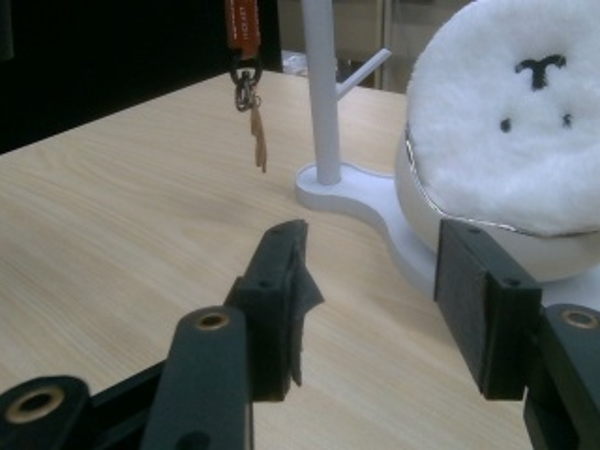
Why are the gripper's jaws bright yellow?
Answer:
The gripper's jaws are not yellow; they are black or very dark.
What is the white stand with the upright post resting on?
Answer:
A light wood tabletop
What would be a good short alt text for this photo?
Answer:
Gripper facing a fluffy white object and a white stand
Would the point near (x=576, y=113) be more than 4 inches from the camera in this shot? (yes/no)
Answer:
yes
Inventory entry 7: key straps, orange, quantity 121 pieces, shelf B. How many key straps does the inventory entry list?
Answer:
The entry lists 121 pieces.
